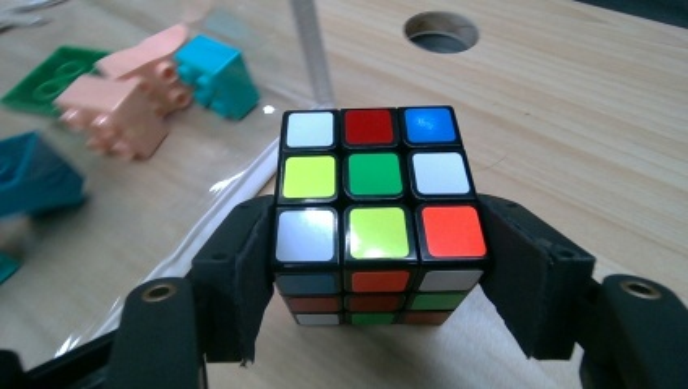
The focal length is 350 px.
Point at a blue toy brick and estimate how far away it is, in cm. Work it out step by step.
Position in the image: (41, 183)
Edges: (35, 131), (42, 210)
Span in pixels = √((42 - 35)² + (210 - 131)²) = 79 px
Real span ≈ 3.2 cm
Distance from the camera = focal length × real span / span in pixels = 350 × 3.2 / 79 = 14.2 cm
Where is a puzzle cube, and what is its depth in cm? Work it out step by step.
Position in the image: (380, 258)
Edges: (276, 215), (479, 215)
Span in pixels = 479 - 276 = 203 px
Real span ≈ 4.9 cm
Distance from the camera = focal length × real span / span in pixels = 350 × 4.9 / 203 = 8.4 cm
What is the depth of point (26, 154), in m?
0.138
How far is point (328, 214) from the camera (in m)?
0.084
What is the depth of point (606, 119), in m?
0.189
